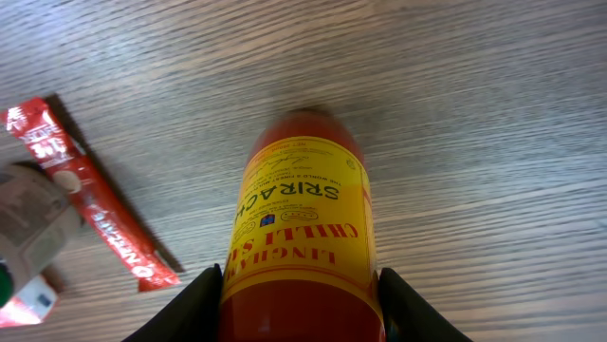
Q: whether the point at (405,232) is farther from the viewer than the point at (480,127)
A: yes
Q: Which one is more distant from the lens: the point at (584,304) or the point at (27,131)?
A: point at (584,304)
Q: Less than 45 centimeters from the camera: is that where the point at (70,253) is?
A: yes
